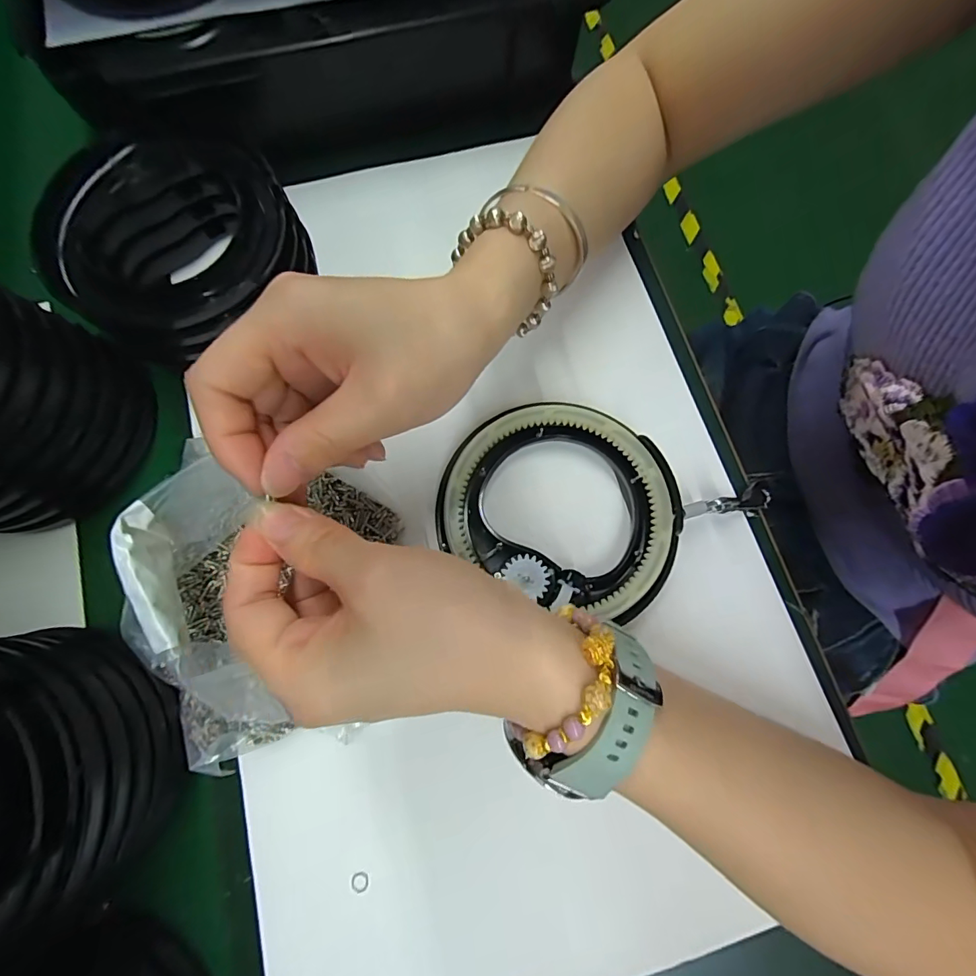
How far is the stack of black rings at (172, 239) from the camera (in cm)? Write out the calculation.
Endpoints: (32, 252), (314, 254)
True size ~ 17.0 cm
Apparent size = sqrt((314 - 32)**2 + (254 - 252)**2) = 282 px
Focal length ~ 450 px
Distance from the camera = focal length * true size / apparent size = 450 * 17.0 / 282 = 27.1 cm
